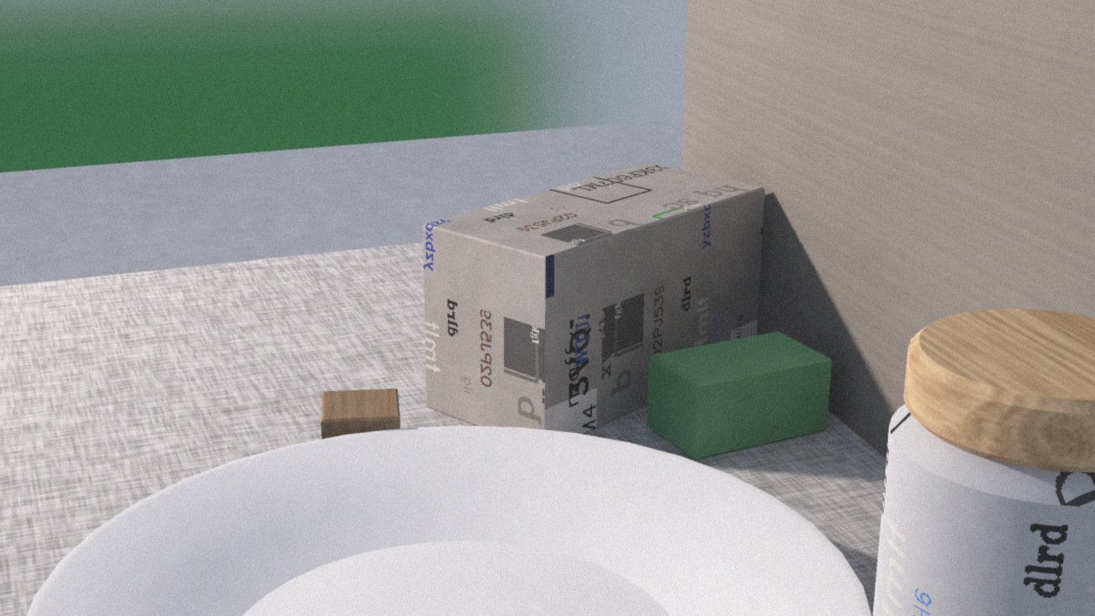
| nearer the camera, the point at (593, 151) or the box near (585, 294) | the box near (585, 294) |
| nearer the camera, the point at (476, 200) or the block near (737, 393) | the block near (737, 393) |
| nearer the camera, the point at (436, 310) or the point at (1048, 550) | the point at (1048, 550) |
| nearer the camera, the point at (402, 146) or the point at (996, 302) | the point at (996, 302) |
